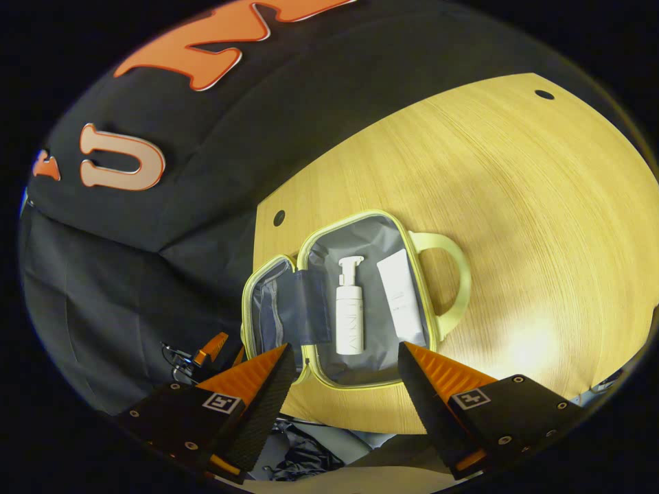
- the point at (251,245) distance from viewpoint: 0.790m
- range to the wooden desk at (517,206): 0.250m
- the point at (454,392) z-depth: 0.070m
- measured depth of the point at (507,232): 0.257m
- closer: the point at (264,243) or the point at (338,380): the point at (338,380)
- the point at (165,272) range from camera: 0.688m
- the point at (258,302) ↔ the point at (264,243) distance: 0.228m
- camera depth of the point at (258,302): 0.519m
